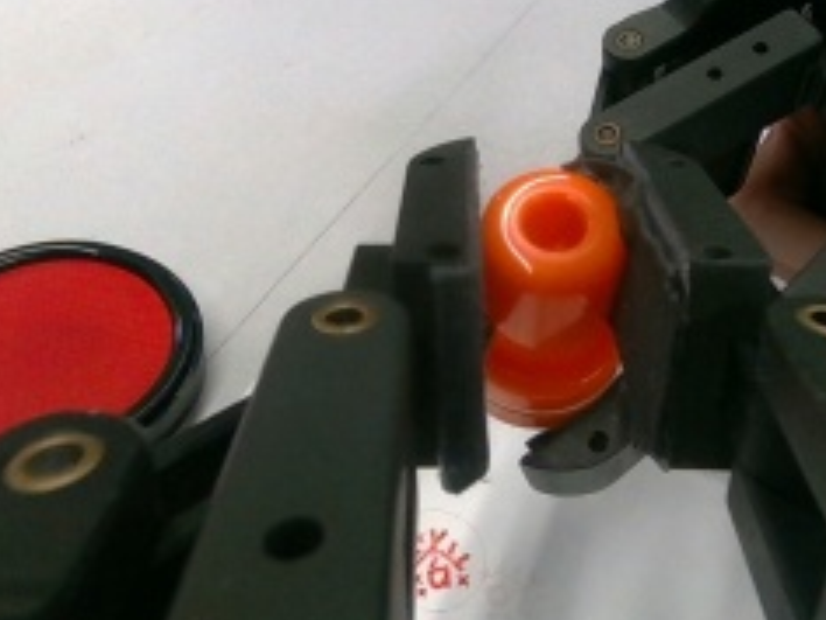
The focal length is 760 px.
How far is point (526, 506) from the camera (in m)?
0.190
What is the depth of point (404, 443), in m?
0.066
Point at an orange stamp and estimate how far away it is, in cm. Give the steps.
Position in the image: (554, 292)
Opposite edges: (554, 169), (554, 425)
Size in the image = 425 - 169 = 256 px
True size ≈ 3.6 cm
Depth = focal length * true size / size in the image = 760 * 3.6 / 256 = 10.7 cm
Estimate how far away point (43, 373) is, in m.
0.176
